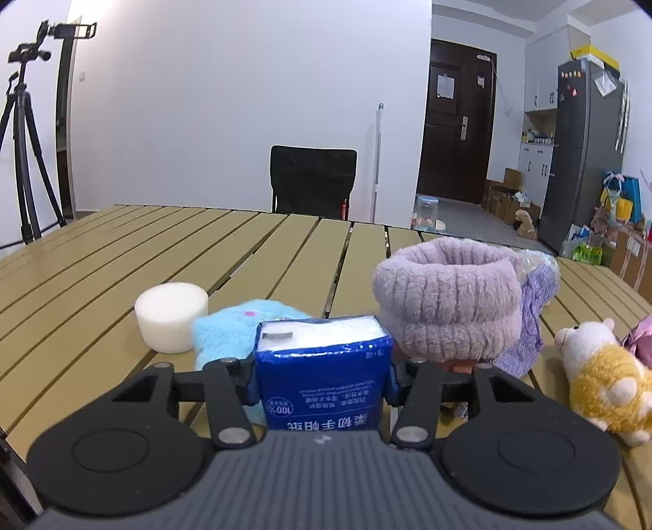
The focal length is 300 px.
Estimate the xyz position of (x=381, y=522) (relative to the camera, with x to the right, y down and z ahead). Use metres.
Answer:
(0.009, 0.040, 0.036)

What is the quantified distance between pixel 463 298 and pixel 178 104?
2.11 metres

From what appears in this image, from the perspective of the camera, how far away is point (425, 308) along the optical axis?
143 mm

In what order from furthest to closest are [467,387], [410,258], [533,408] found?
[410,258] > [467,387] > [533,408]

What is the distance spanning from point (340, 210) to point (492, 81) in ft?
11.49

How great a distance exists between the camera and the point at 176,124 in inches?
65.42

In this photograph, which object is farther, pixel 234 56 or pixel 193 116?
pixel 193 116

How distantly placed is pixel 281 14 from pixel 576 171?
245.7 cm

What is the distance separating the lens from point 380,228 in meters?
0.52

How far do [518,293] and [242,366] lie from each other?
0.443ft

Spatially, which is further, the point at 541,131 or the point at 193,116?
the point at 541,131

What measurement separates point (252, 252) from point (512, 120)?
13.802 ft

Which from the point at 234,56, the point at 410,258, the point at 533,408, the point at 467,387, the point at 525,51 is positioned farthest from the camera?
the point at 525,51

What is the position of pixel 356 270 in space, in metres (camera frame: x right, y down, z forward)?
(0.037, -0.003, 0.355)

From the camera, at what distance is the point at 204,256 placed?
36.6cm

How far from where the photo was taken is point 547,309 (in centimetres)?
29.2

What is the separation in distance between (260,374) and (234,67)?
6.335 ft

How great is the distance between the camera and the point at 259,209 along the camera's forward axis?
1.81m

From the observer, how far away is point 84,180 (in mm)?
1947

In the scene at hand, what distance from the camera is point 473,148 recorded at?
3.37m

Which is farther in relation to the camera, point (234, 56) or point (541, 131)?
point (541, 131)

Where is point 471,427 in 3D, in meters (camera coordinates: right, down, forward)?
(0.034, 0.036, 0.058)

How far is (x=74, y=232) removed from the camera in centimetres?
43.0
